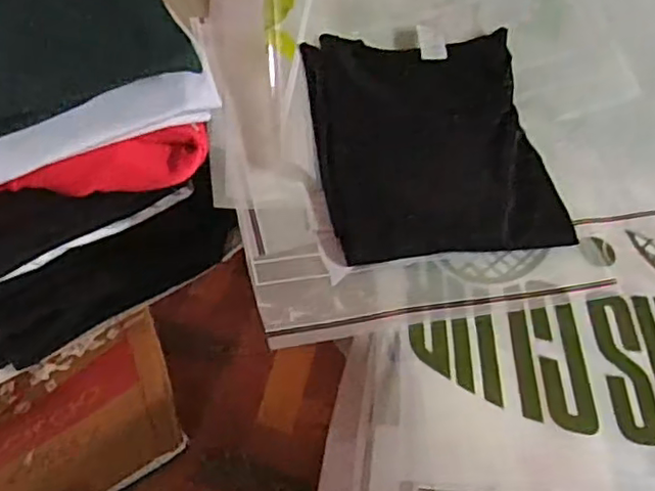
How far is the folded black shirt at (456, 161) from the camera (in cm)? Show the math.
Endpoints: (301, 46), (577, 242)
Real size ≈ 29.9 cm
Size in the image = √((577 − 301)² + (242 − 46)²) = 339 px
Focal length ≈ 640 px
Distance from the camera = focal length × real size ÷ size in the image = 640 × 29.9 ÷ 339 = 56.4 cm
